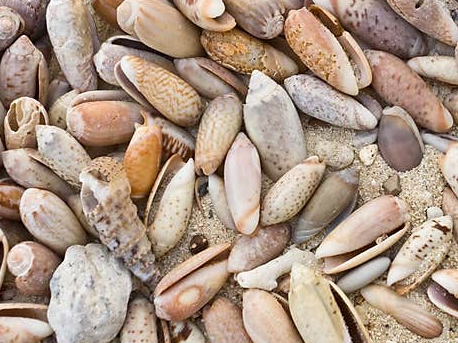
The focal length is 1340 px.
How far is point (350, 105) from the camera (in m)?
0.309
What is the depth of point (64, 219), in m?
0.302
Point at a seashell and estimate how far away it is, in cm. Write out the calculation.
Position in the image: (116, 216)
Edge pixels: (91, 162), (149, 285)
Apparent size = sqrt((149 - 91)^2 + (285 - 162)^2) = 136 px
True size: about 3.0 cm
Distance = focal length * true size / apparent size = 1340 * 3.0 / 136 = 29.6 cm
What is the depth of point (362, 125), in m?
0.309
